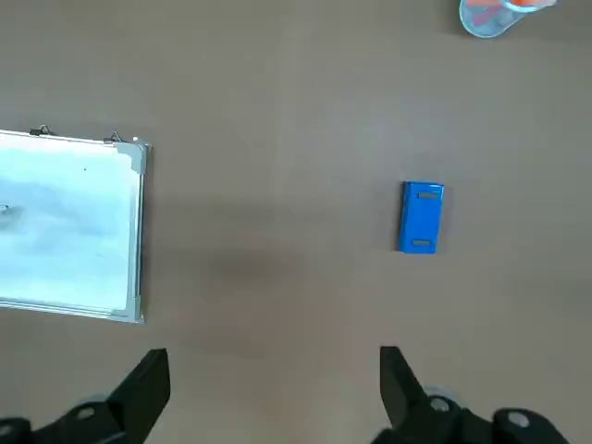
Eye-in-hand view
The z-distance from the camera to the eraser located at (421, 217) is 0.536 metres.
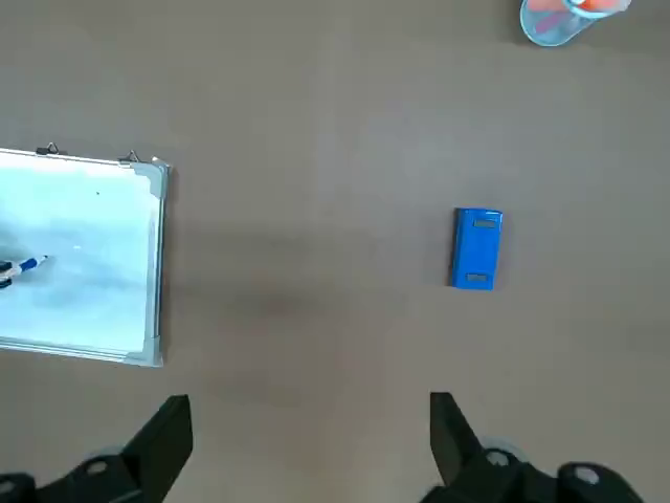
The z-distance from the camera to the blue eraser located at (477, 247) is 0.538 metres.
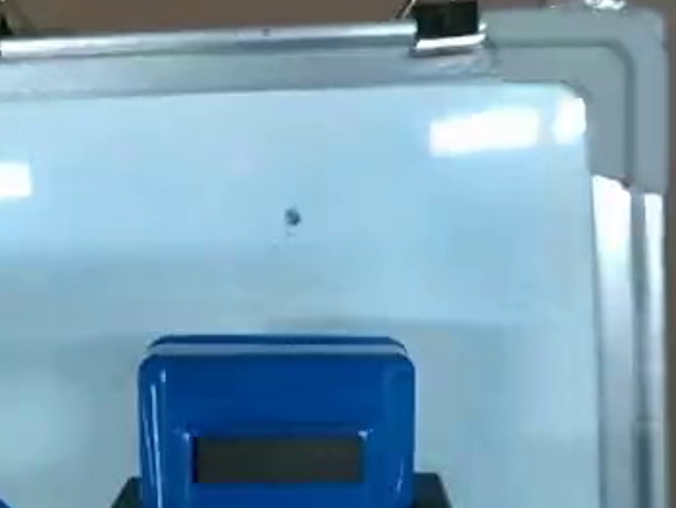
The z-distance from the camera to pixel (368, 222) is 0.190 metres.
